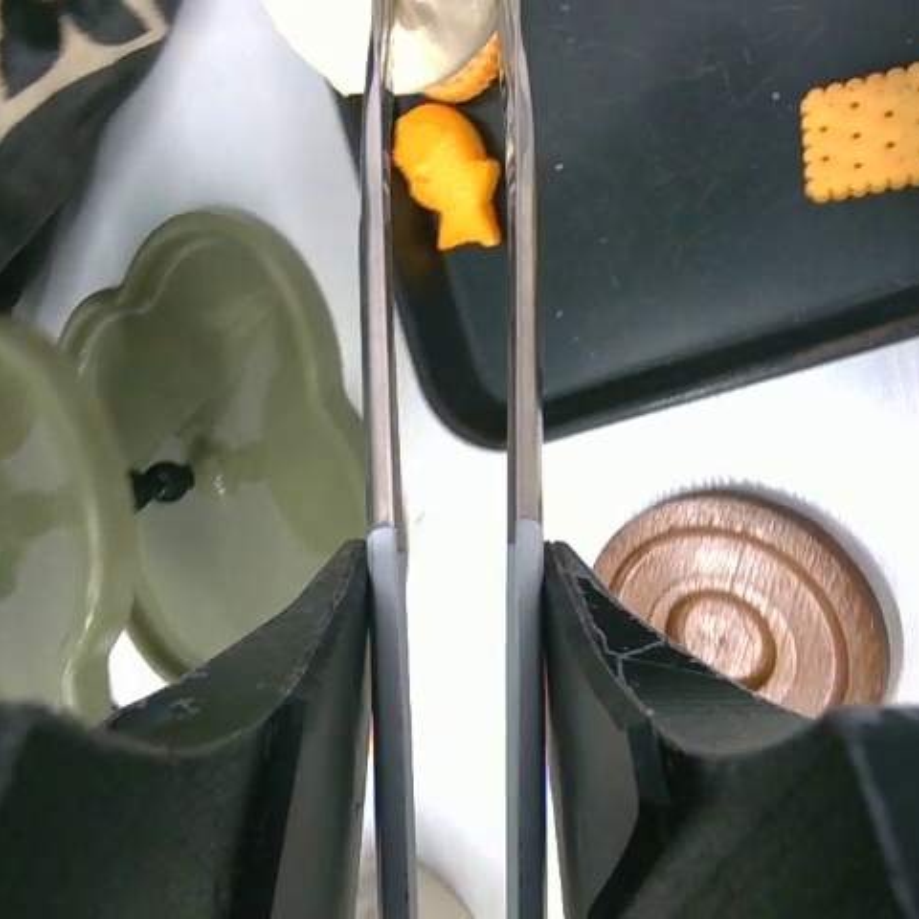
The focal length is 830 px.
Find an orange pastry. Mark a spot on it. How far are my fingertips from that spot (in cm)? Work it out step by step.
Where the fingertips would meet: pixel (457, 556), depth ≈ 15.0 cm
Orange pastry: pixel (439, 154), depth ≈ 31.9 cm
Ahead = object depth − fingertip depth = 31.9 − 15.0 = 16.9 cm
Right of the fingertips ≈ -0.9 cm
Down from the fingertips ≈ -13.6 cm
Straight-line distance = √(ahead² + right² + down²) = √(16.9² + (-0.9)² + (-13.6)²) = 21.7 cm
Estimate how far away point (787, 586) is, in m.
0.277
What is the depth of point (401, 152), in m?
0.331
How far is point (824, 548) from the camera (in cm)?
26.9
